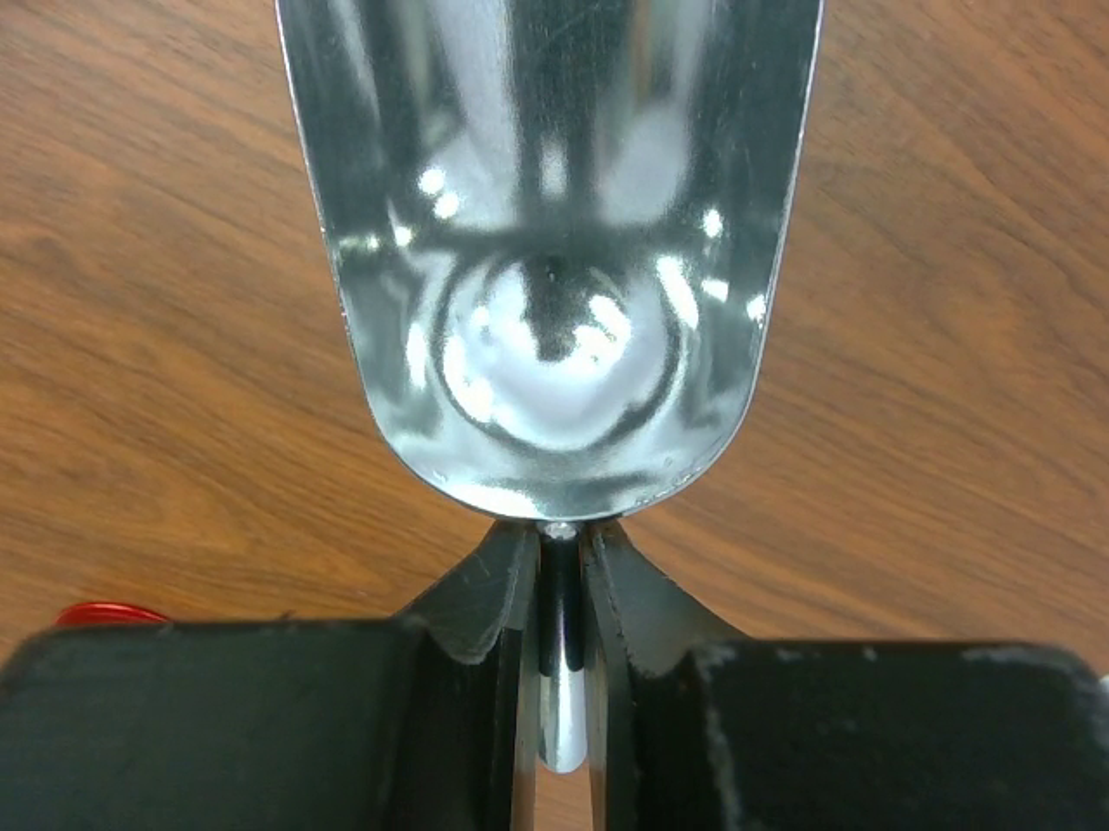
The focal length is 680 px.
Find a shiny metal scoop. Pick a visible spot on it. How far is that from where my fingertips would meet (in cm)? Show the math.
Where the fingertips would meet: at (561, 508), depth ≈ 14.9 cm
Shiny metal scoop: at (551, 180), depth ≈ 10.0 cm
Forward = object depth − fingertip depth = 10.0 − 14.9 = -4.9 cm
Right of the fingertips ≈ -0.1 cm
Down from the fingertips ≈ -5.4 cm
Straight-line distance = √(forward² + right² + down²) = √((-4.9)² + (-0.1)² + (-5.4)²) = 7.3 cm
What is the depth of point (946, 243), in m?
0.175
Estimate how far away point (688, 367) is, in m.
0.111
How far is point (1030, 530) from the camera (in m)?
0.236
